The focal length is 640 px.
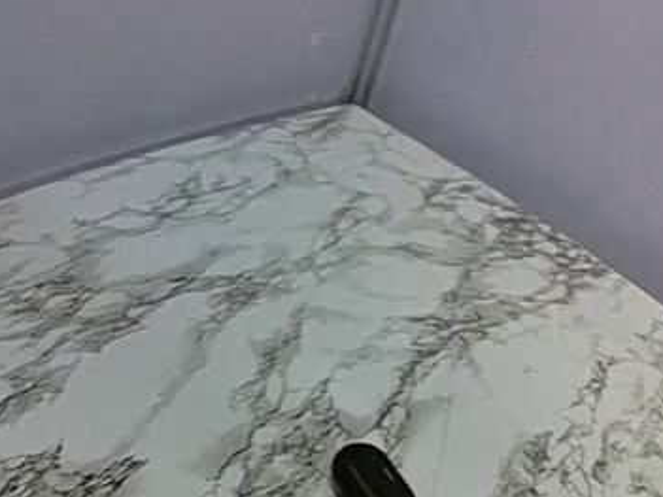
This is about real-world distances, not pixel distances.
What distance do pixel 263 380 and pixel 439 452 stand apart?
0.446 ft

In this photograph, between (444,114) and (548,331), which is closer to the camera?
(548,331)

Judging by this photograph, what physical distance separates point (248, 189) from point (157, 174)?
9.5 centimetres

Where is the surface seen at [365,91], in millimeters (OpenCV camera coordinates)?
(49, -234, 932)

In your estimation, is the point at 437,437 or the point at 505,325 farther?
the point at 505,325

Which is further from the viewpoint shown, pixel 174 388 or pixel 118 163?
pixel 118 163

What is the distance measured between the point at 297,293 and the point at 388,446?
0.534 ft

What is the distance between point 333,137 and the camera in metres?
0.789

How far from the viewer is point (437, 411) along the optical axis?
463 mm

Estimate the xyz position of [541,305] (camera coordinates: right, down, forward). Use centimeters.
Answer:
(20.6, 5.3, 60.2)

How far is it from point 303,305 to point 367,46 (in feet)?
1.660

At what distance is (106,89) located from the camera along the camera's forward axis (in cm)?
62.3

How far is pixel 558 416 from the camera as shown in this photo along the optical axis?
1.588 feet

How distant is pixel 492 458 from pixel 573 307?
23.9 centimetres

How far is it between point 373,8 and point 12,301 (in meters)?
0.629

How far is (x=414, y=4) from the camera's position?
2.771 ft

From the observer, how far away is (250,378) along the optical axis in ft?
1.468

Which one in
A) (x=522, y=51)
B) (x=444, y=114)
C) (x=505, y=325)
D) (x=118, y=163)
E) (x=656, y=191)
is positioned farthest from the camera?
(x=444, y=114)

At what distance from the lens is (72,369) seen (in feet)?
1.372

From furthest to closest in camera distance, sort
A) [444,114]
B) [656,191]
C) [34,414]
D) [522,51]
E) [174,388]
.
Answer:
[444,114], [522,51], [656,191], [174,388], [34,414]

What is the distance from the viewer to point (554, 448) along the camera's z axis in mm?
454

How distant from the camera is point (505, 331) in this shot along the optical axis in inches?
21.88

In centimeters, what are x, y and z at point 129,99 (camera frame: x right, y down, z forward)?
(-21.5, -16.2, 65.0)
